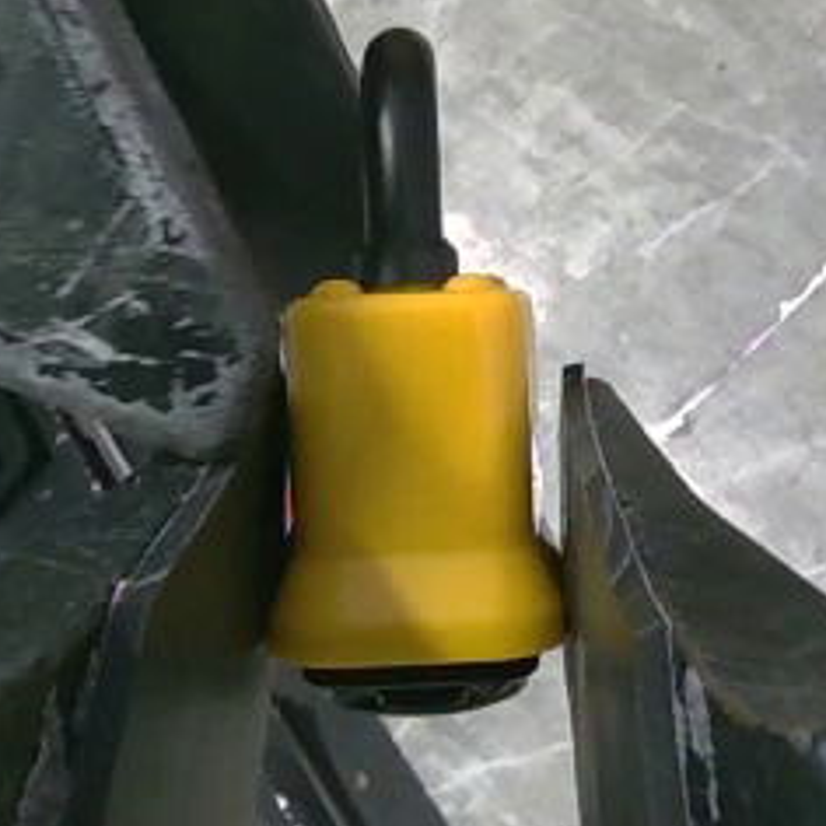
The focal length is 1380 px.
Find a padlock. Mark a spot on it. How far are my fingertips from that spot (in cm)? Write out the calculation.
Where the fingertips would meet: at (424, 402), depth ≈ 14.9 cm
Padlock: at (421, 603), depth ≈ 12.2 cm
Ahead = object depth - fingertip depth = 12.2 - 14.9 = -2.7 cm
Right of the fingertips ≈ 0.1 cm
Down from the fingertips ≈ 1.4 cm
Distance = sqrt(ahead^2 + right^2 + down^2) = sqrt((-2.7)^2 + 0.1^2 + 1.4^2) = 3.0 cm
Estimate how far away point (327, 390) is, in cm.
12.6
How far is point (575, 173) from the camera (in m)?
0.411
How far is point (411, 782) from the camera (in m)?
0.400
